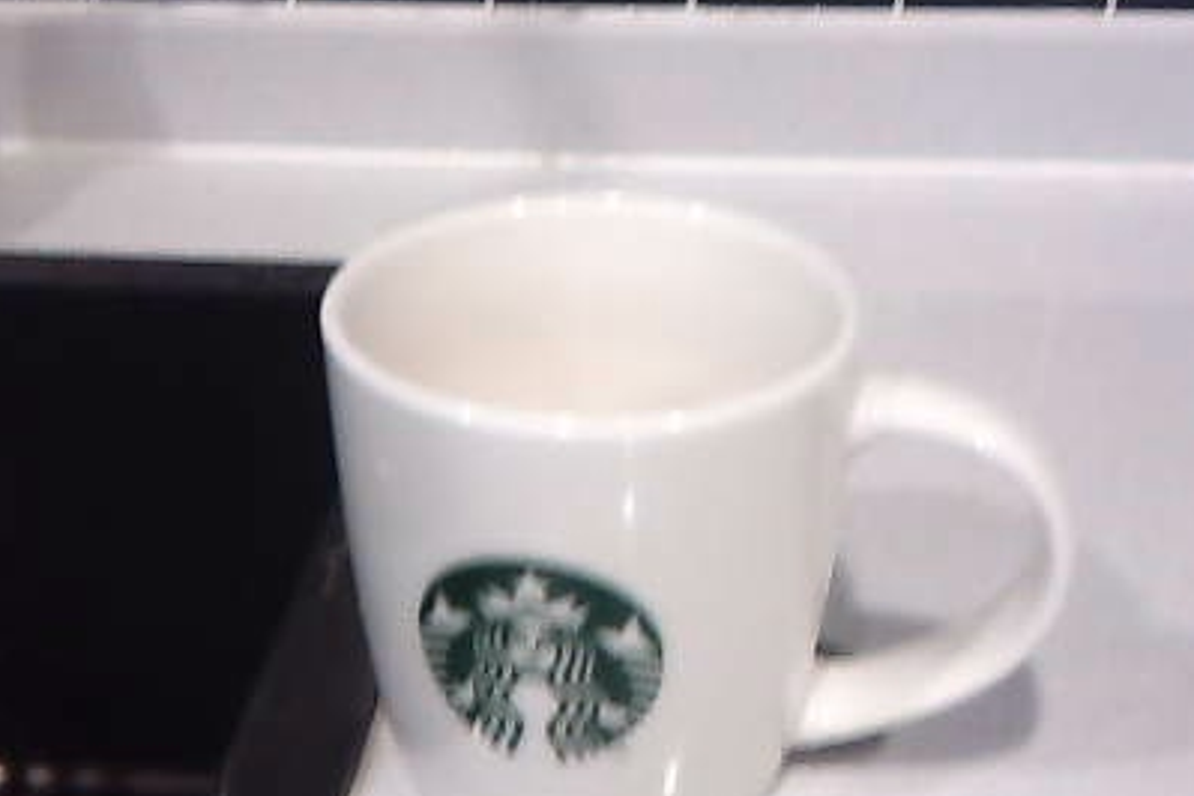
### Judging by the image, how wide do you think the mug is?
Options: 10.9 centimeters | 18.2 centimeters | 6.6 centimeters
10.9 centimeters

### Compute the depth of the mug in camera coordinates.
Options: 41.6 centimeters | 19.2 centimeters | 8.9 centimeters
19.2 centimeters

